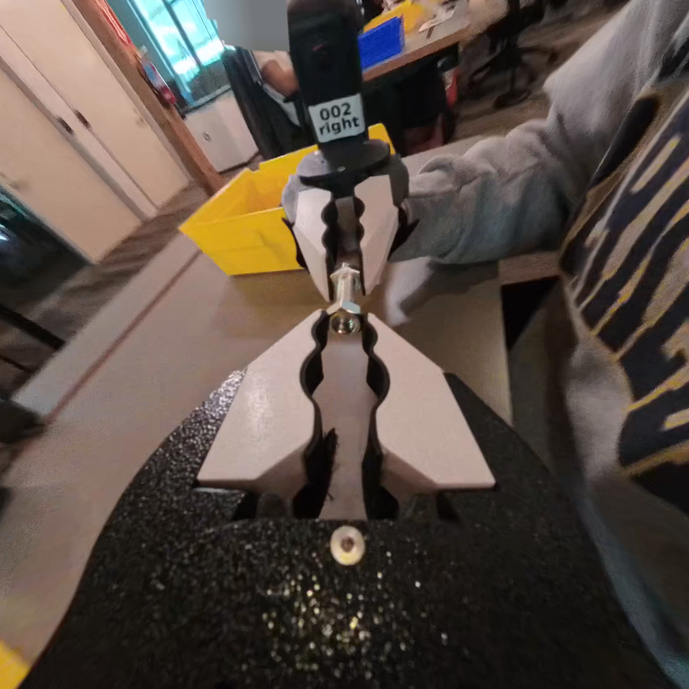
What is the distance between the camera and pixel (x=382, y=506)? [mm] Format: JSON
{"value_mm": 206}
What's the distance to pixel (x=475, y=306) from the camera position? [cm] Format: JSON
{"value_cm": 29.2}
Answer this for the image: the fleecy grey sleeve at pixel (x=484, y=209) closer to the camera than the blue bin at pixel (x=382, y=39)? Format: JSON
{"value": true}
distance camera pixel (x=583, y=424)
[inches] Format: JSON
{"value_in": 8.2}
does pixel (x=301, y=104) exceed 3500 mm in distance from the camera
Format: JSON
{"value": false}
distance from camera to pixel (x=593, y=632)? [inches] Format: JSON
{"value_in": 1.7}
